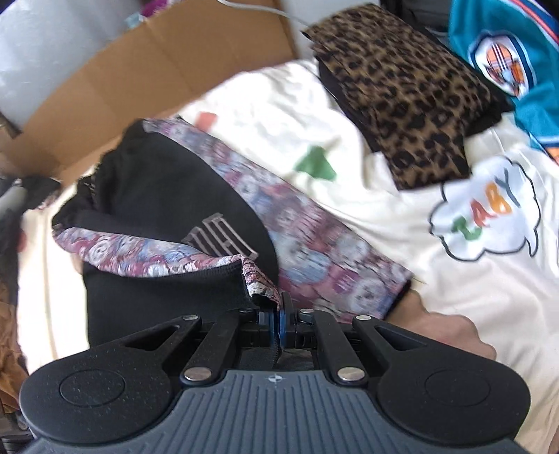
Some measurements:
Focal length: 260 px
Prompt: Guess how far pixel (493, 181) is from the lens.
Response: Around 22.6cm.

Prompt: The cream sheet at (402, 217) or the black garment at (166, 217), which one's closer?
Response: The cream sheet.

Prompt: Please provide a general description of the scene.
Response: A black gripper is positioned over an assortment of fabrics, with its fingertips at a black piece that has purple and pink patterned sections. A pale printed fabric lies beneath, with a leopard-print item and a teal item towards the upper right. Brown cardboard is visible towards the upper left.

Prompt: Quick one: depth of pixel (411, 228)?
Response: Around 23.4cm.

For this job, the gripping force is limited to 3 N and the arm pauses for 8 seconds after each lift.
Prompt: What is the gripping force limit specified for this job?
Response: 3 N

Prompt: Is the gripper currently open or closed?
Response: Closed, or nearly so

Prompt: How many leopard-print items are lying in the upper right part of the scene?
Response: There is one leopard-print item in the upper right.

